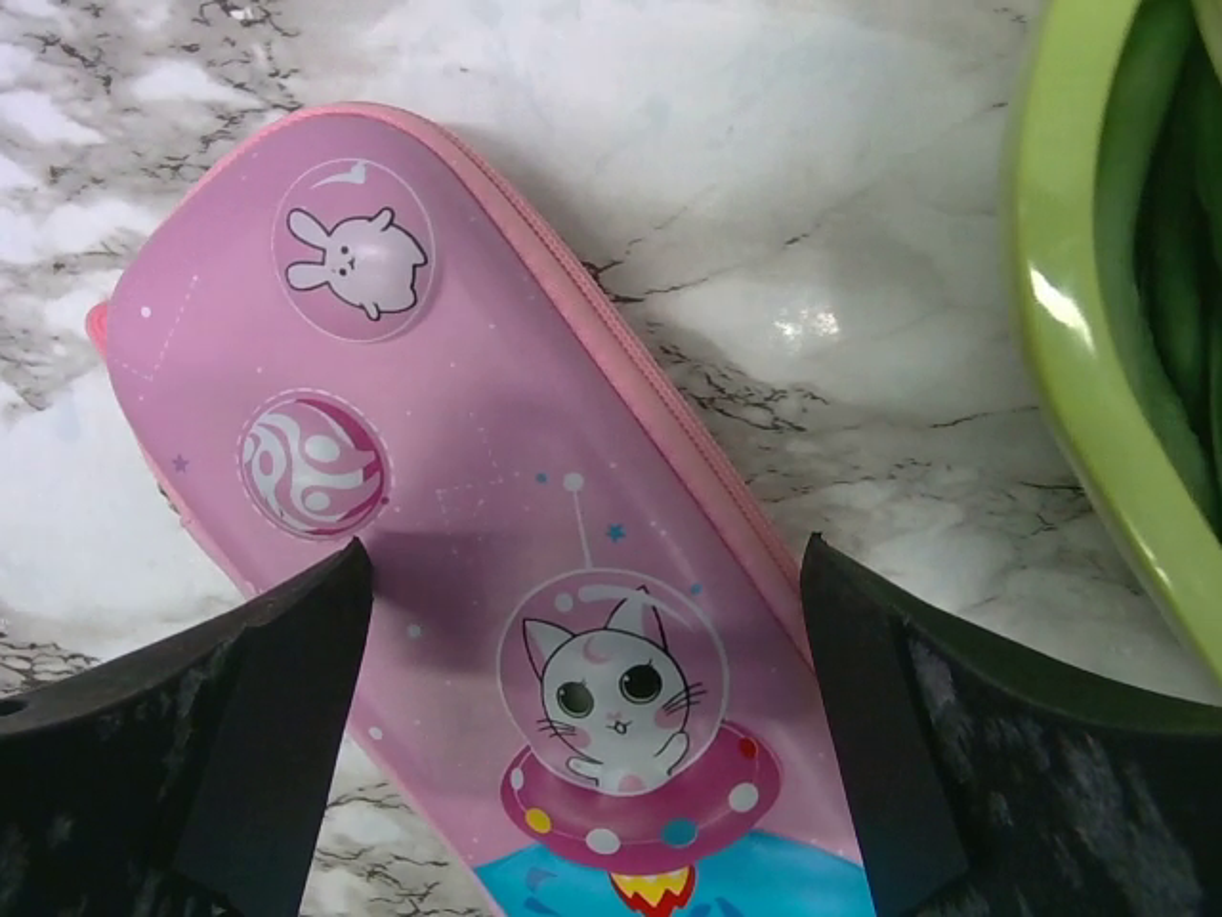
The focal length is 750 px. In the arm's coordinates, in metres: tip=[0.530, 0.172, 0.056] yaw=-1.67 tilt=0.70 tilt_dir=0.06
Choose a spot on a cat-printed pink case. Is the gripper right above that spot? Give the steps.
Cat-printed pink case: pixel (478, 478)
Spot straight below the gripper: (585, 561)
Error right in the image ≈ -0.020 m
Error up in the image ≈ 0.018 m
Image right, in the arm's axes = (cos(yaw), sin(yaw)) = (cos(-1.67), sin(-1.67)) = (-0.099, -0.995)
Image up, in the arm's axes = (-sin(yaw), cos(yaw)) = (0.995, -0.099)
Move = error right · image right + error up · image up = -0.020 · (-0.099, -0.995) + 0.018 · (0.995, -0.099) = (0.020, 0.018) m
Target = tip + move = (0.530, 0.172) + (0.020, 0.018) = (0.550, 0.190) m
Length of the move = √(0.020² + 0.018²) = 0.027 m
Lined up (within 0.02 m)? 0.027 ≥ 0.02, so no
